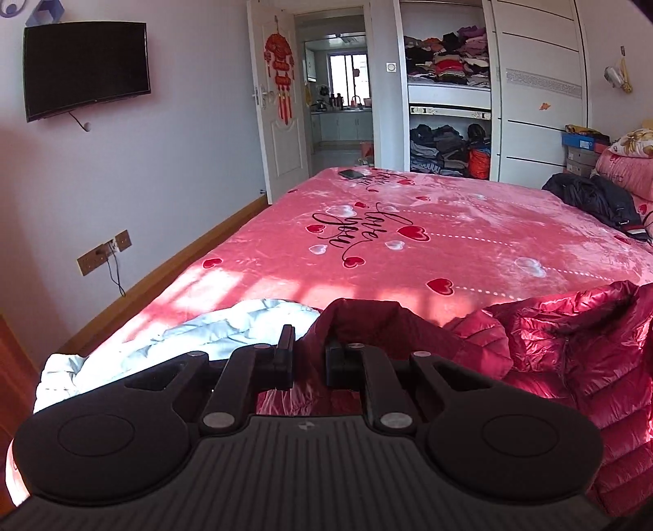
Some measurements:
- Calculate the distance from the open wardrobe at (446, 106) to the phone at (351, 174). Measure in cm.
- 132.5 centimeters.
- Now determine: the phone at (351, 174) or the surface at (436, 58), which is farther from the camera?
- The surface at (436, 58).
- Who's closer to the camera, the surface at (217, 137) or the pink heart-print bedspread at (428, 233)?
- The pink heart-print bedspread at (428, 233).
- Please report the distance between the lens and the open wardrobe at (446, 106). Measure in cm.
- 195.8 centimeters.
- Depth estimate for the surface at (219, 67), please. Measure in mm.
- 1628 millimeters.
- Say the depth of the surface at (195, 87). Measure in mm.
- 1479 millimeters.
